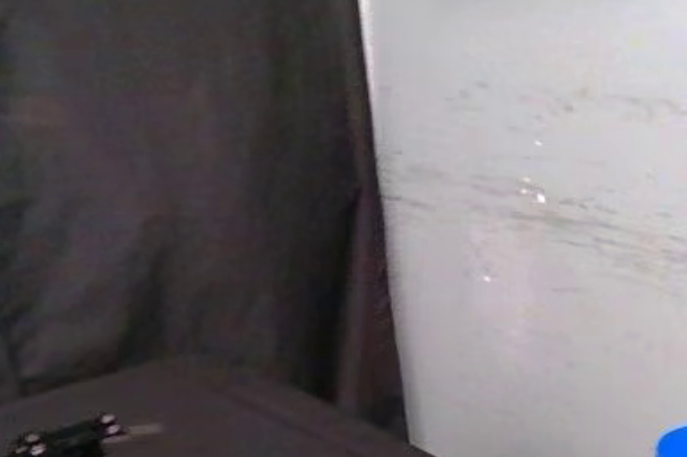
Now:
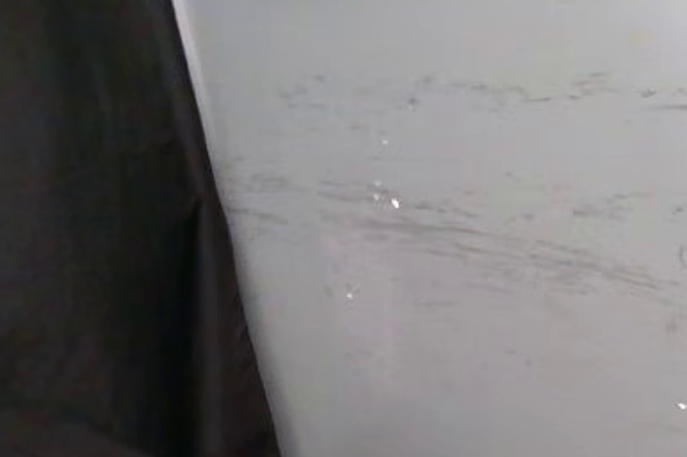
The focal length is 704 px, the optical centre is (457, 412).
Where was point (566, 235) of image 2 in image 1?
out of view
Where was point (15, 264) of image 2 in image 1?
[216, 231]
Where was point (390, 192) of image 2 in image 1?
[537, 188]
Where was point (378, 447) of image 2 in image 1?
[497, 417]
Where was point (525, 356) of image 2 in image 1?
[648, 340]
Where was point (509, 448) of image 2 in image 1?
[624, 424]
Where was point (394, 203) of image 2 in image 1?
[539, 198]
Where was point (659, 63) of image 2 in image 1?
out of view
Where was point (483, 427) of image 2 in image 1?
[600, 403]
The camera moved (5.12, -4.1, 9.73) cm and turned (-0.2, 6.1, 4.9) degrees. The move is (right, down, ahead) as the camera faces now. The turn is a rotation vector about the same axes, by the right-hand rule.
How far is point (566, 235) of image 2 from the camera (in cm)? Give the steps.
In image 1: out of view, so can't triangulate
Depth ≈ 60.0 cm
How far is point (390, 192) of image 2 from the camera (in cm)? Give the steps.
In image 1: (537, 188)
Lens distortion: small
Without the rotation = (537, 188) rotated by (0.2, -6.1, -4.9) degrees = (442, 184)
Disparity in x = 442 − 390 = 52 px
Pixels from centre = 442 − 457 = -15 px
Depth = (focal length × move right − pixels from centre × move ahead) / disparity = (704 × 5.12 − (-15) × 9.73) / 52 = (3604.48 − (-145.95)) / 52 = 3750.43 / 52 = 72.1 cm
